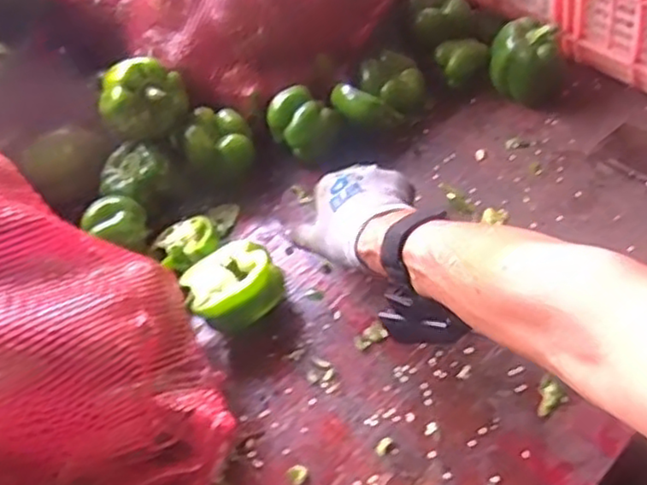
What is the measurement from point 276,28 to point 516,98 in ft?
0.943

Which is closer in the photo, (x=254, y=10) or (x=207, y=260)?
(x=207, y=260)

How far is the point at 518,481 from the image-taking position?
0.504 m

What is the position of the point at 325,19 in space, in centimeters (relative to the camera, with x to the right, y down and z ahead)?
(0.3, -25.8, 77.6)

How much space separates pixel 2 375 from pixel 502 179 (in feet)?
1.595

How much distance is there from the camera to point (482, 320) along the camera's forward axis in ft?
1.334

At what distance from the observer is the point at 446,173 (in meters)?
0.733

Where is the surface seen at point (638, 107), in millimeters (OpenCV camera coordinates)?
(360, -155, 725)

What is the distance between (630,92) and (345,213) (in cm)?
40.5

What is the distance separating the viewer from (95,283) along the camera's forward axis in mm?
552

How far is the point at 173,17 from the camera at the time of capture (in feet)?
2.584

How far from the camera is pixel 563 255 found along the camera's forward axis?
358mm

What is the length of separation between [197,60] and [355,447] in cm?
46.3

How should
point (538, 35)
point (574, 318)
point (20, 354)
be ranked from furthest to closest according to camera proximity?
point (538, 35), point (20, 354), point (574, 318)

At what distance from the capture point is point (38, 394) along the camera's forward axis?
19.05 inches

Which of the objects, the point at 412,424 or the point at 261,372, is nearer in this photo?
the point at 412,424

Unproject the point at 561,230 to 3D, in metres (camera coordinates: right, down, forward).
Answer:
(0.239, -0.011, 0.652)

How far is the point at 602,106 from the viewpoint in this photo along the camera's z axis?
2.454 feet

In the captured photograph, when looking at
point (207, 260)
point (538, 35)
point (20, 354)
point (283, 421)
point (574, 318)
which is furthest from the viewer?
point (538, 35)

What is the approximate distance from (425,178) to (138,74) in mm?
315

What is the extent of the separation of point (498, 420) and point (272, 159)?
397 mm

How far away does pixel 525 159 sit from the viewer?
28.57 inches

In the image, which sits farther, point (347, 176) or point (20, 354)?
point (347, 176)
